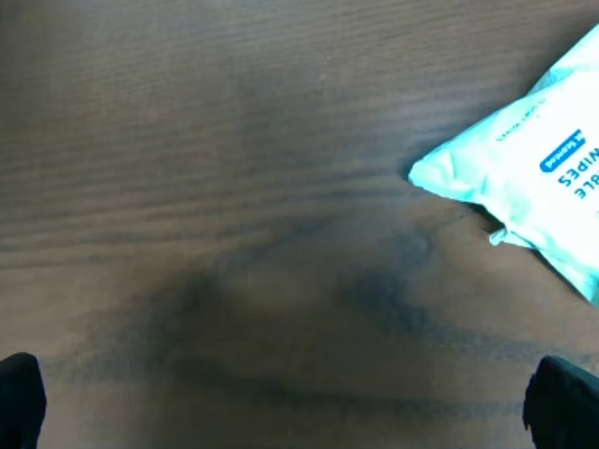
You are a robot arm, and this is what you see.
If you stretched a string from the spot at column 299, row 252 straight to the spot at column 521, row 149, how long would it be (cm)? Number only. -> 8.6
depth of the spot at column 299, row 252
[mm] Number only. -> 198
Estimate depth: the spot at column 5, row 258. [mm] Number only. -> 211
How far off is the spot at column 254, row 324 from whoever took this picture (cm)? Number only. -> 19.0
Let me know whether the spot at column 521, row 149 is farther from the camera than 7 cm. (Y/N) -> Y
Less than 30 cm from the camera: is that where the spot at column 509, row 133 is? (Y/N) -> Y
